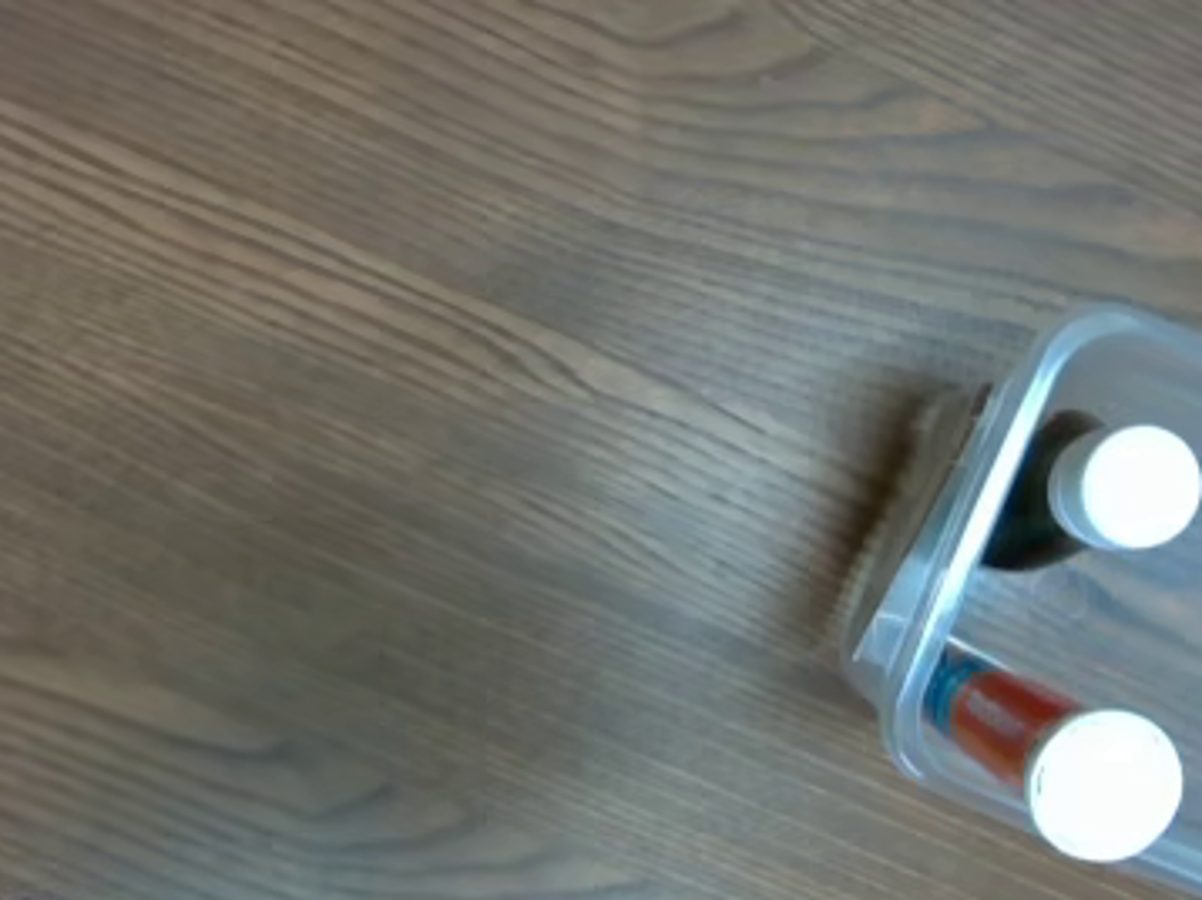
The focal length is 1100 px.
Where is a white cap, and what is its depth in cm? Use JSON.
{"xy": [1126, 481], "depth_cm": 25.8}
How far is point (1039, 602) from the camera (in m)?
0.38
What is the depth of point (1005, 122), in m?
0.36
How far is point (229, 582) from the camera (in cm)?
36.4
